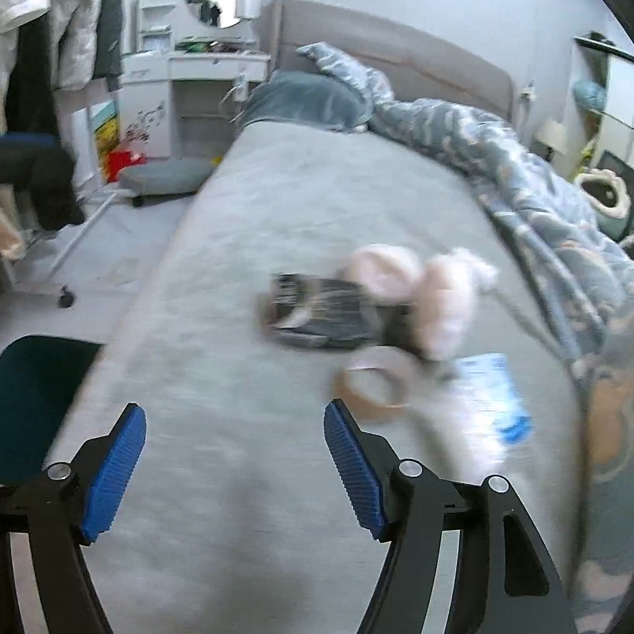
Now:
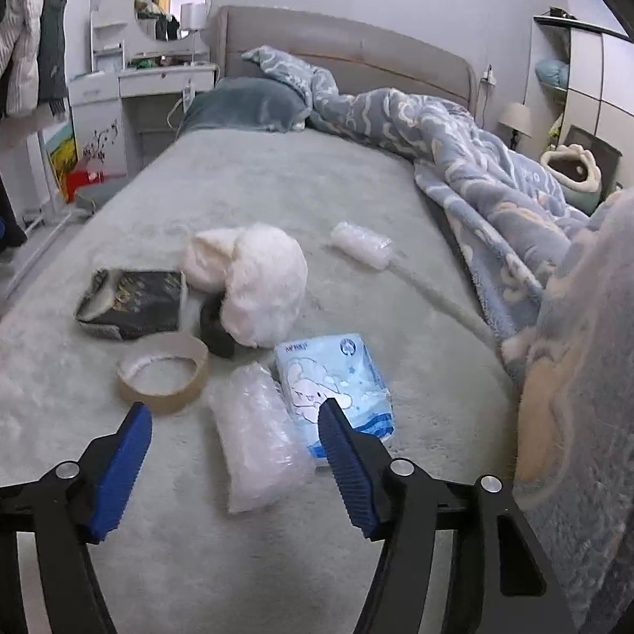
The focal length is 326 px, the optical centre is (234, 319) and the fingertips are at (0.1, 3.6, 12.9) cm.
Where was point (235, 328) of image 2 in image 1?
[433, 346]
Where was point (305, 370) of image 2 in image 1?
[479, 382]
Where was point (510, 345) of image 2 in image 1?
[577, 366]
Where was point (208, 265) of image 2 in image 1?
[384, 279]
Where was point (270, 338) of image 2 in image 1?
[451, 354]
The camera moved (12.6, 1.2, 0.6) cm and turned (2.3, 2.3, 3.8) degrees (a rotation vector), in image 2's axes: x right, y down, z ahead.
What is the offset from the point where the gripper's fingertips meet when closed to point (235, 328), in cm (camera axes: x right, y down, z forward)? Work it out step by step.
Match in image 1: (433, 346)
Lens distortion: too large to triangulate
Estimated depth ≈ 18.1 cm
Right of the camera = (x - centre x) × depth / focal length = (235 - 234) × 18.1 / 326 = 0.1 cm
Down from the camera = (y - centre y) × depth / focal length = (328 - 319) × 18.1 / 326 = 0.5 cm
Offset = (right, down, depth) - fingertips = (0.1, 0.5, 18.1) - (0.1, 3.6, 12.9) = (0.0, -3.1, 5.2) cm
Between the fingers? no
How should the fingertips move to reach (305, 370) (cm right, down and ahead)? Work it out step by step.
Match in image 1: (479, 382)
Lens distortion: too large to triangulate
Estimated depth ≈ 17.3 cm
Right of the camera = (x - centre x) × depth / focal length = (305 - 234) × 17.3 / 326 = 3.8 cm
Down from the camera = (y - centre y) × depth / focal length = (370 - 319) × 17.3 / 326 = 2.7 cm
Offset = (right, down, depth) - fingertips = (3.8, 2.7, 17.3) - (0.1, 3.6, 12.9) = (3.7, -0.9, 4.4) cm
Between the fingers? no
